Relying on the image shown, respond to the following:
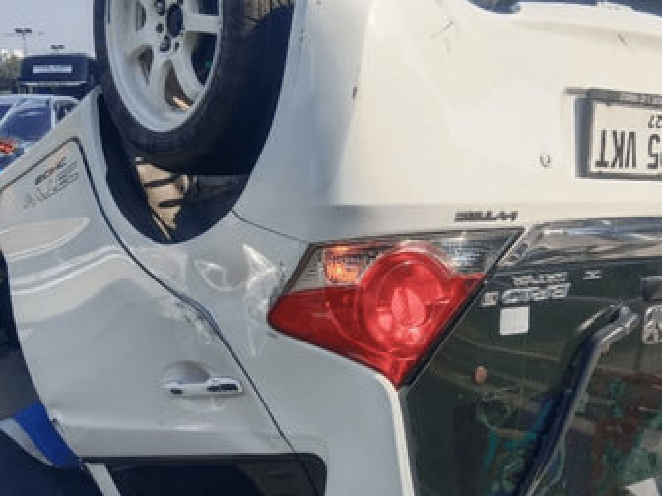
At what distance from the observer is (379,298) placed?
7.42 ft

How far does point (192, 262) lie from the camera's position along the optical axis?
99.5 inches

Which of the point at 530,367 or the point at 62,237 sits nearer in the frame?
the point at 530,367

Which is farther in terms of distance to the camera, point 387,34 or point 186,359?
point 186,359

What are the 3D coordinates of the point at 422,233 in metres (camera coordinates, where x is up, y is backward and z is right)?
(0.03, -2.24, 0.20)

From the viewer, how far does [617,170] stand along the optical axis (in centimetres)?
249

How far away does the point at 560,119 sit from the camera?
94.9 inches

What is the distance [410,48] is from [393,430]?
83cm

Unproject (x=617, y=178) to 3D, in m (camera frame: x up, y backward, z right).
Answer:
(0.17, -2.49, 0.69)

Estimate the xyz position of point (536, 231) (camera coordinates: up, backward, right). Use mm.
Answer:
(39, -2372, 472)

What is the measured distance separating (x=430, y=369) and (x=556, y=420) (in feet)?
1.39

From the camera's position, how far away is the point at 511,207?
2312mm

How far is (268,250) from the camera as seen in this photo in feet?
7.58

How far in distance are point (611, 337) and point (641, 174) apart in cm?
41

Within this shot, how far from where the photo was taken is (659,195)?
102 inches

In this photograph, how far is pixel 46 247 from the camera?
3.09 meters

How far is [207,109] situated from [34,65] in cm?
2698

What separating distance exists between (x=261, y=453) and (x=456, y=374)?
1.70 ft

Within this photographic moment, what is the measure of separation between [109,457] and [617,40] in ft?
5.65

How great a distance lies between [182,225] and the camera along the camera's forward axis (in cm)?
270
